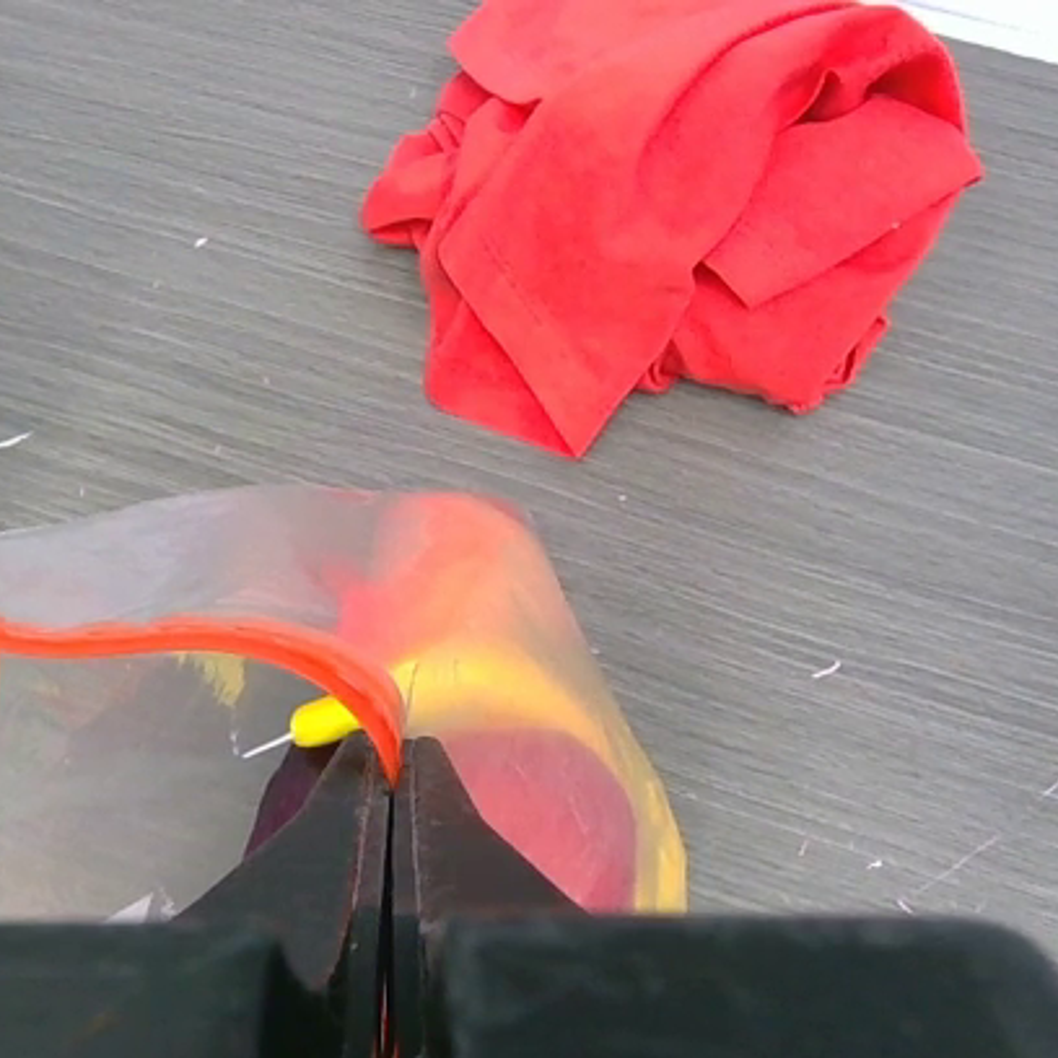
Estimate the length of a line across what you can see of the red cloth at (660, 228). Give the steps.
True span ~ 21.3 cm
Edge pixels: (369, 228), (937, 228)
Apparent span = 937 - 369 = 568 px
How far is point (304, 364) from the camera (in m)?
0.428
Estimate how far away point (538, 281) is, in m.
0.373
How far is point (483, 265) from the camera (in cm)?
36.9
